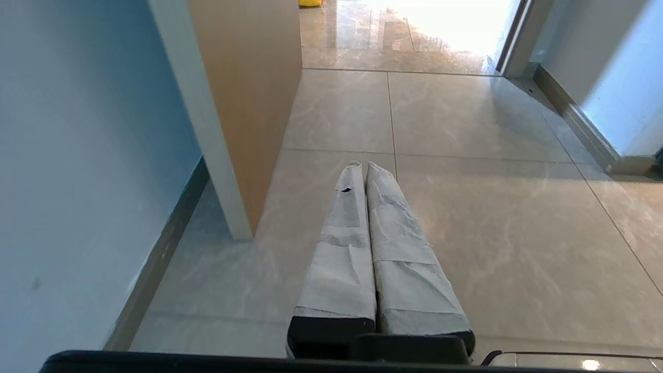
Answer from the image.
What depth would a depth sensor at the camera report for the point at (618, 194)? [centimetres]
104.1

The point at (455, 217) is how far from the point at (88, 259)? [centimetres]
88.2

does the point at (88, 259) sit further than 90 cm away from the lens
Yes or no?
No.

How far from the camera would you say the point at (636, 251) is? [centimetres]
89.3

In terms of depth, which comes first from the camera: the point at (455, 217) or the point at (452, 138)?
point at (455, 217)

How much is the distance from the point at (452, 138) to the point at (502, 17)? [centimetres]
80.8

Distance of the point at (484, 100) from the lens? [centimetres]
142.5

Compute the depth of the point at (502, 17) in camera coordinates. [centimetres]
158.3

